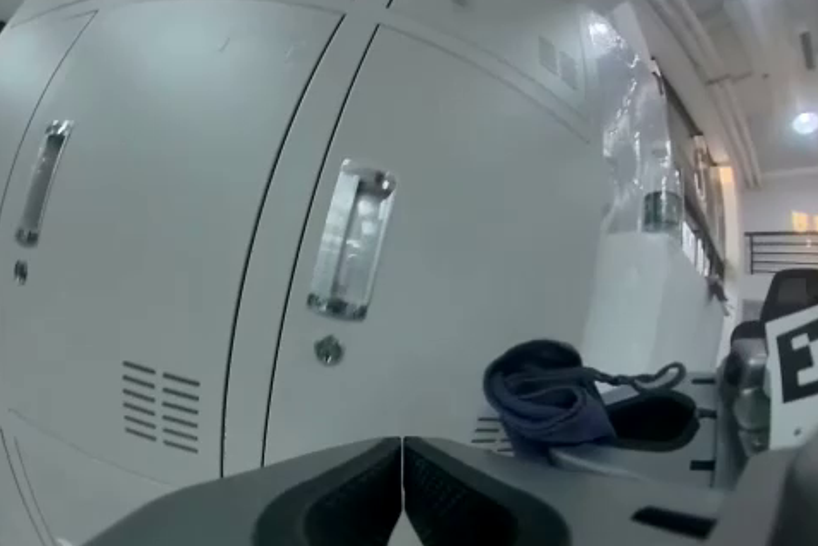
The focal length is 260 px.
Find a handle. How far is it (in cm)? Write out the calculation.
Pixel: (357, 215)
Edge pixels: (334, 317), (369, 168)
Size in the image = √((369 − 334)² + (317 − 168)²) = 153 px
Actual size ≈ 11.0 cm
Depth = focal length × actual size / size in the image = 260 × 11.0 / 153 = 18.7 cm
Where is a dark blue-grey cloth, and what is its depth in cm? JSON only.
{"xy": [541, 388], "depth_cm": 14.1}
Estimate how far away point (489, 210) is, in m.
0.203
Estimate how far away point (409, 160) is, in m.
0.181
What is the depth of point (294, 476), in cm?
6.6
